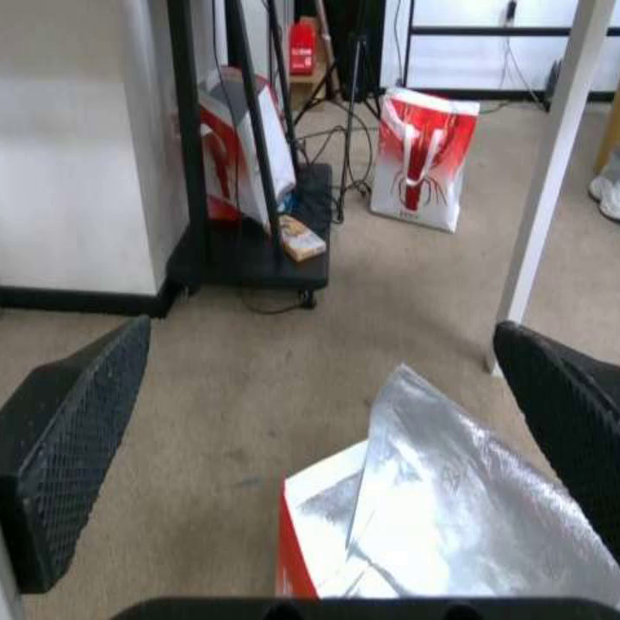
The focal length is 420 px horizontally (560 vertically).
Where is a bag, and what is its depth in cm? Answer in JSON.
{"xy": [425, 132], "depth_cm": 126.4}
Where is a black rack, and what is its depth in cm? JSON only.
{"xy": [215, 252], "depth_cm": 110.4}
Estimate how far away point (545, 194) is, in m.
0.714
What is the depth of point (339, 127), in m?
2.195
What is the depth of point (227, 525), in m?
0.664
